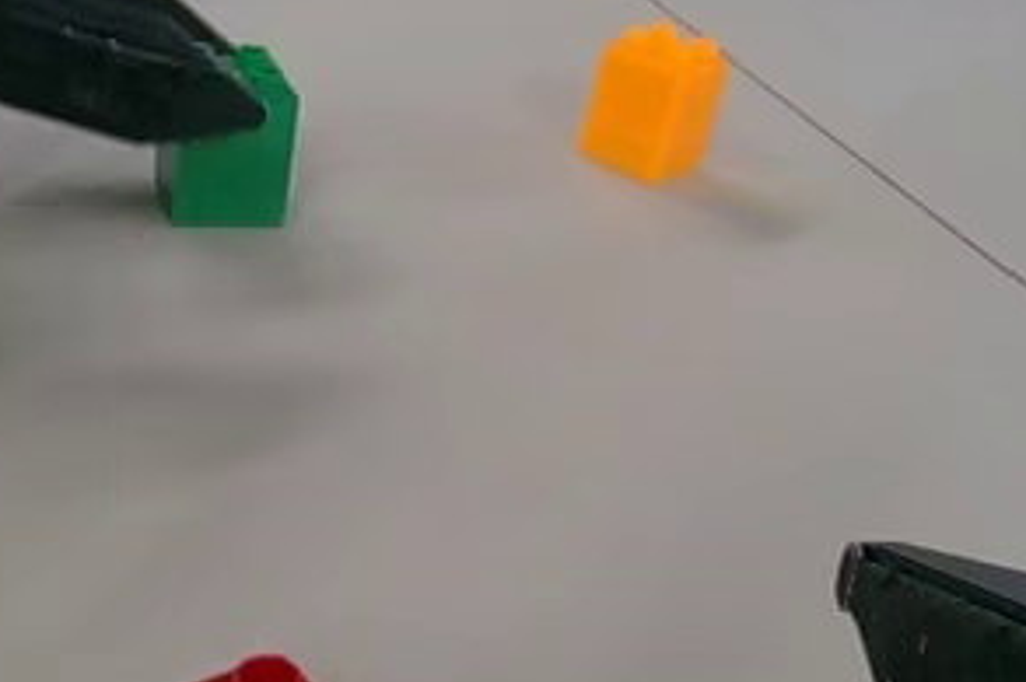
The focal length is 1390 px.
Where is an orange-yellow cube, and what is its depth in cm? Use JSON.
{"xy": [663, 82], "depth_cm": 43.9}
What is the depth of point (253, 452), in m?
0.292
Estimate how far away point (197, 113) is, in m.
0.328
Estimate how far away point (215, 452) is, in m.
0.290
